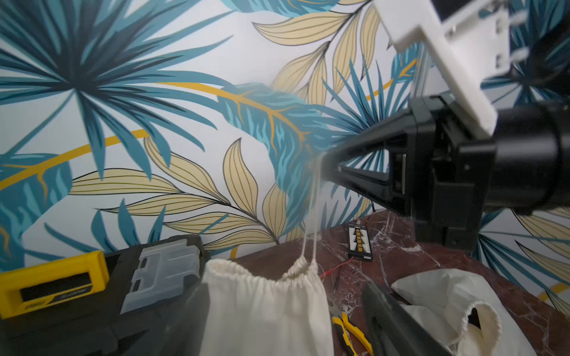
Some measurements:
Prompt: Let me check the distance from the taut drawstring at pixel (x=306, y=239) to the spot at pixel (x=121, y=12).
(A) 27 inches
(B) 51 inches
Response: A

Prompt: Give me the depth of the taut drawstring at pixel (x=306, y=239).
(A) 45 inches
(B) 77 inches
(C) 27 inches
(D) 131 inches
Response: C

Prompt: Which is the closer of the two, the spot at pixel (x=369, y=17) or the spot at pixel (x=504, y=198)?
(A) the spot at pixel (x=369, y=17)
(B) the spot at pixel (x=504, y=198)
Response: B

